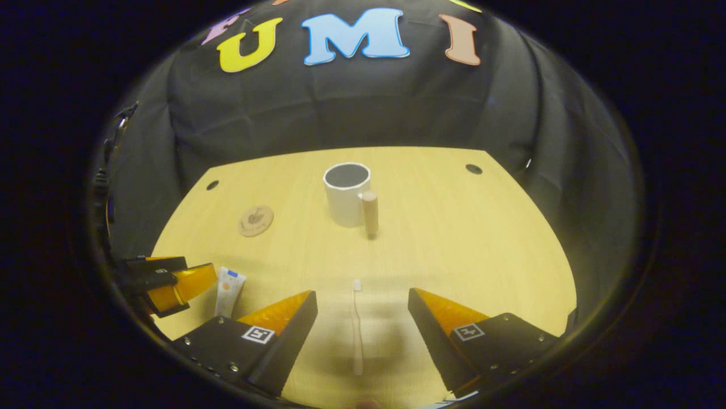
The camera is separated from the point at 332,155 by 56.6 centimeters.
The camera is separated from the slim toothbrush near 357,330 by 20.0 centimeters.
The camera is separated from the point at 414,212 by 36.3 centimeters.
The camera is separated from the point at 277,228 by 34.8 centimeters.
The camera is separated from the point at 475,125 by 53.4 centimeters.
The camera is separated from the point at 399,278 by 26.0 centimeters.
